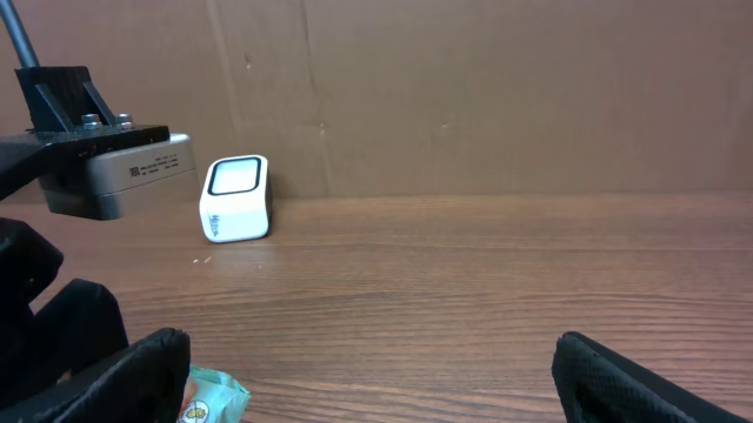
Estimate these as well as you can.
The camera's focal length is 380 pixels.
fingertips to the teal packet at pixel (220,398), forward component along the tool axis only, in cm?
5.3 centimetres
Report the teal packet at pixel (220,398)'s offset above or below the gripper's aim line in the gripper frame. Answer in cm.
8.4 centimetres down
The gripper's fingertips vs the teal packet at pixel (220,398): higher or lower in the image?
higher
